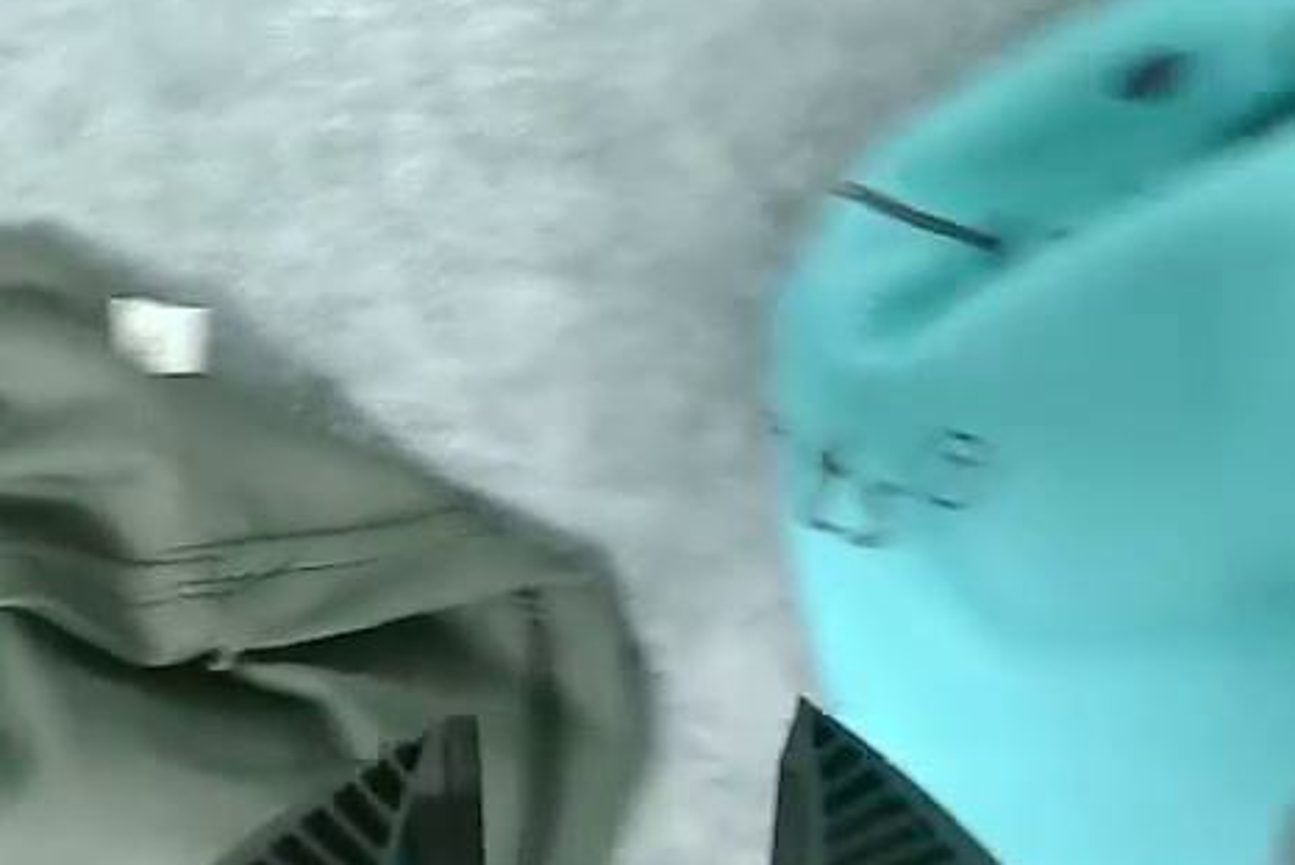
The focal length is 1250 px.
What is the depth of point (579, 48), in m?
0.222
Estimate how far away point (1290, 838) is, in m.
0.204
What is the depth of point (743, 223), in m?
0.218
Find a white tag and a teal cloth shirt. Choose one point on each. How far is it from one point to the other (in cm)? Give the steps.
White tag: pixel (157, 335), depth ≈ 23.1 cm
Teal cloth shirt: pixel (1107, 349), depth ≈ 17.1 cm
Gap across the image ≈ 14.9 cm
Depth gap = 23.1 - 17.1 = 6.0 cm
Total distance = √(gap across the image² + depth gap²) = √(14.9² + 6.0²) = 16.1 cm
